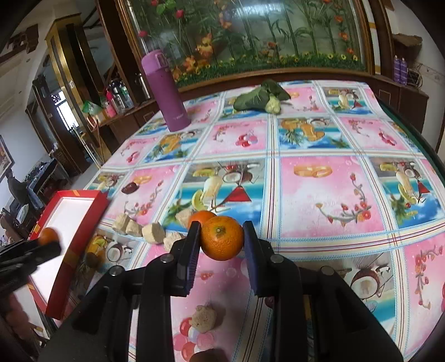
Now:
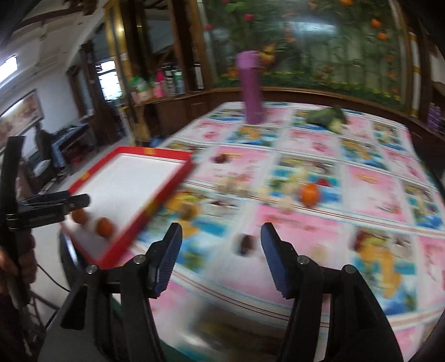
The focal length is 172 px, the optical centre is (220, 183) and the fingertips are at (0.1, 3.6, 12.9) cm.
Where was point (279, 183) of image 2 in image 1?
[177, 210]
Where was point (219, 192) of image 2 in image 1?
[121, 232]
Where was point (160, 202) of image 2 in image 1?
[78, 250]
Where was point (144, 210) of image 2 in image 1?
[65, 263]
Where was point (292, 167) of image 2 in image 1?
[200, 181]
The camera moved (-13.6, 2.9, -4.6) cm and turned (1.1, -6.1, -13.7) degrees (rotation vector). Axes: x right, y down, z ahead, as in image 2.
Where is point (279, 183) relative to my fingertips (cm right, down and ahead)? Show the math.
Match in image 1: (177, 210)
Lens distortion: small
Without the rotation = (177, 210) rotated by (-1.1, 6.1, 13.7) degrees = (190, 204)
Shift in x = 190 - 279 = -89 px
Pixels from centre = 190 - 220 = -30 px
Depth = (focal length × move right - pixels from centre × move ahead) / shift = (172 × (-13.6) - (-30) × (-4.6)) / (-89) = (-2339.2 - 138) / (-89) = -2477.2 / (-89) = 27.8 cm
Right of the camera ≈ 10.0 cm
Down from the camera ≈ 0.0 cm
From the fingertips = (right, down, depth) - fingertips = (10.0, 0.0, 27.8) - (0.1, 3.6, 12.9) = (9.9, -3.6, 14.9) cm
Between the fingers? no
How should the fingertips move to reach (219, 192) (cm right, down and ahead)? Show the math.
Match in image 1: (121, 232)
Lens distortion: too large to triangulate
Depth ≈ 27.7 cm
Right of the camera = (x - centre x) × depth / focal length = (219 - 220) × 27.7 / 172 = -0.2 cm
Down from the camera = (y - centre y) × depth / focal length = (192 - 183) × 27.7 / 172 = 1.4 cm
From the fingertips = (right, down, depth) - fingertips = (-0.2, 1.4, 27.7) - (0.1, 3.6, 12.9) = (-0.3, -2.2, 14.8) cm
Between the fingers? no
